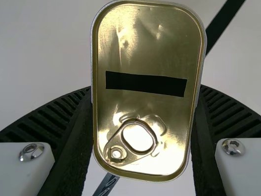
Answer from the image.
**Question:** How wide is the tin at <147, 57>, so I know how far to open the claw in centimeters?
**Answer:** It's about 5.4 centimetres across.

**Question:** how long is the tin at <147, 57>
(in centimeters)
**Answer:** My estimate is 9.3 centimetres.

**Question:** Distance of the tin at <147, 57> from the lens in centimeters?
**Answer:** The depth is 9.4 centimetres.

